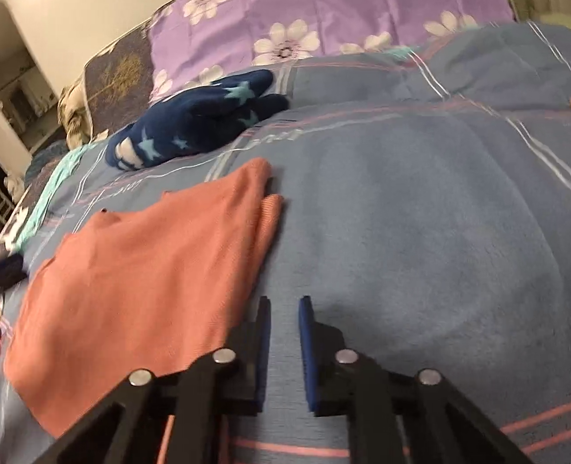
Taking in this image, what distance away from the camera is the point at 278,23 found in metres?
0.737

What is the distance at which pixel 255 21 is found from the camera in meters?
0.748

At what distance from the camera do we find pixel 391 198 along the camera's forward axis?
0.169m

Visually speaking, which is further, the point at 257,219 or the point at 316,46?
the point at 316,46

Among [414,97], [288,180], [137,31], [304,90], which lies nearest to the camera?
[288,180]

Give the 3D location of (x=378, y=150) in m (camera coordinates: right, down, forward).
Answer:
(0.077, -0.067, 0.209)

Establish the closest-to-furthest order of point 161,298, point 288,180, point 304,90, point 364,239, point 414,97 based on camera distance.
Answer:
point 364,239 → point 161,298 → point 288,180 → point 414,97 → point 304,90

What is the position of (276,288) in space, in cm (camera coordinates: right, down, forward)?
(-0.5, 3.3, 15.9)

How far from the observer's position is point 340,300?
138 millimetres

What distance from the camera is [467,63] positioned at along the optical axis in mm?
358

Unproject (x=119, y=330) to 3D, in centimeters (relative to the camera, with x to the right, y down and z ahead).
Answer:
(-13.0, 7.7, 17.4)

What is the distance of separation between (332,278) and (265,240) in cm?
5.5

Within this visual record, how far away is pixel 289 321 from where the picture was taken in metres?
0.142

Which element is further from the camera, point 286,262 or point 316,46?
point 316,46

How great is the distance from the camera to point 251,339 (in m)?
0.089

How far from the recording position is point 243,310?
5.99 inches

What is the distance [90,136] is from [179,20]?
0.789 metres

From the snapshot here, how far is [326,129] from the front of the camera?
0.880 ft

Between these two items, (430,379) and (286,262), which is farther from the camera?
(286,262)

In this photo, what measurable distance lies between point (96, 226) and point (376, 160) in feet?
1.019

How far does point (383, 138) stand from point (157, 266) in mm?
220

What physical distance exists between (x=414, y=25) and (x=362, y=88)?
18.88 inches

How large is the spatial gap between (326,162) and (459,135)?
0.119 metres
